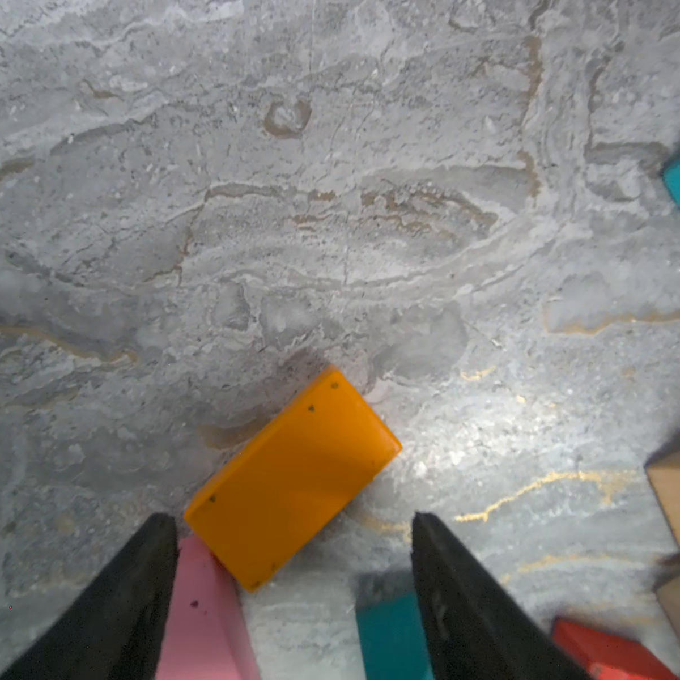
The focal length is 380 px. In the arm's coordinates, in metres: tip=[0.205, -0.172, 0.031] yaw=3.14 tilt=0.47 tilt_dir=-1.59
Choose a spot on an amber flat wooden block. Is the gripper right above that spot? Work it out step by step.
Amber flat wooden block: at (292, 474)
Going straight down, the gripper lands at: (294, 515)
Gap right in the image ≈ -0.001 m
Gap up in the image ≈ 0.010 m
Image right, in the arm's axes = (cos(yaw), sin(yaw)) = (cos(3.14), sin(3.14)) = (-1.000, 0.002)
Image up, in the arm's axes = (-sin(yaw), cos(yaw)) = (-0.002, -1.000)
Move = gap right · image right + gap up · image up = -0.001 · (-1.000, 0.002) + 0.010 · (-0.002, -1.000) = (0.001, -0.010) m
New position = tip + move = (0.205, -0.172) + (0.001, -0.010) = (0.206, -0.182) m
Distance to move = √(0.001² + (-0.010)²) = 0.010 m
Lined up (within 0.02 m)? 0.010 < 0.02, so yes
